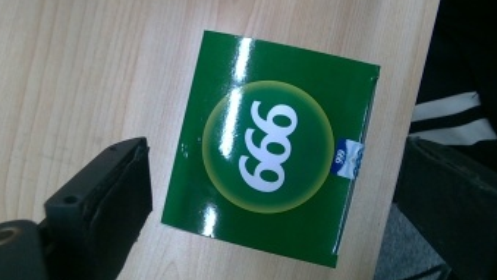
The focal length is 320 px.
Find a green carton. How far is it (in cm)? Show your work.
Location: (269, 154)
Edges: (247, 245), (294, 47)
Apparent span = √((294 - 247)² + (245 - 47)²) = 204 px
True span ≈ 8.3 cm
Distance = focal length · true span / apparent span = 320 · 8.3 / 204 = 13.0 cm
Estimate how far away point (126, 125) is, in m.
0.213
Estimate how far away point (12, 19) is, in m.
0.218
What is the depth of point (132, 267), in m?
0.212
